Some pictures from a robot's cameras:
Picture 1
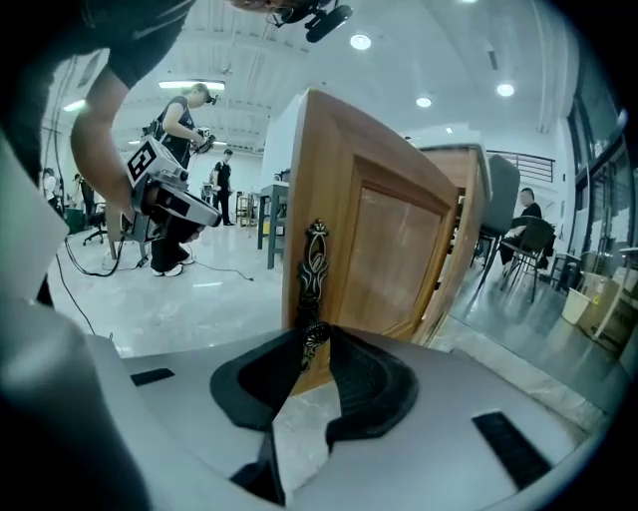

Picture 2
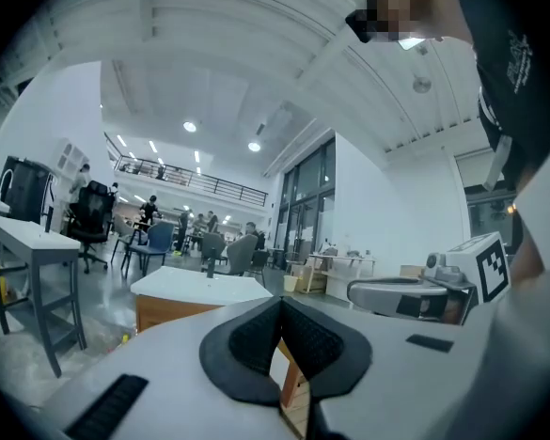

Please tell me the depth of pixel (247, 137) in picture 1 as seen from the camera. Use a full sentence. Relative to the camera, pixel (247, 137) in picture 1 sits at a depth of 4.02 m.
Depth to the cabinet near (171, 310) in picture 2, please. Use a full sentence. The cabinet near (171, 310) in picture 2 is at a depth of 0.43 m.
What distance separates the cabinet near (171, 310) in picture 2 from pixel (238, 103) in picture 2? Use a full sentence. The straight-line distance between the cabinet near (171, 310) in picture 2 and pixel (238, 103) in picture 2 is 5.79 m.
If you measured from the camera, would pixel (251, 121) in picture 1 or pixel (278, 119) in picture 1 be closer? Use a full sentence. Between pixel (251, 121) in picture 1 and pixel (278, 119) in picture 1, the one that comes first in depth is pixel (278, 119) in picture 1.
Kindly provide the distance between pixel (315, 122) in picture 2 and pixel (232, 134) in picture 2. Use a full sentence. The real-world distance between pixel (315, 122) in picture 2 and pixel (232, 134) in picture 2 is approximately 3.44 m.
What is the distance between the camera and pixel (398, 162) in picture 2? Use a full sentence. Seen from the camera, pixel (398, 162) in picture 2 lies at a depth of 1.94 m.
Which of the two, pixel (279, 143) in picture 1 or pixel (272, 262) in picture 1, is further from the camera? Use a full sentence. Between pixel (279, 143) in picture 1 and pixel (272, 262) in picture 1, the object deeper in the scene is pixel (279, 143) in picture 1.
